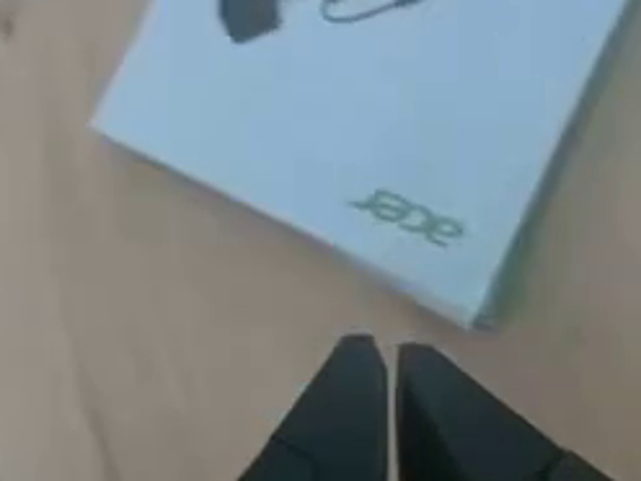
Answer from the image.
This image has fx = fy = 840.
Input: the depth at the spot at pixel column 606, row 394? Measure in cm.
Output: 14.4 cm
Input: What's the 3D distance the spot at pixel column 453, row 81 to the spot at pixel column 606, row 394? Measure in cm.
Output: 6.0 cm
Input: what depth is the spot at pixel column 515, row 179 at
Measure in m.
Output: 0.139 m
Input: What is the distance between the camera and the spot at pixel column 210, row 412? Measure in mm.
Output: 164 mm
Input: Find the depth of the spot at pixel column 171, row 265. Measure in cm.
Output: 17.1 cm
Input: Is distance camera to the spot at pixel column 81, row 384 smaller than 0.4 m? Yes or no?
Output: yes
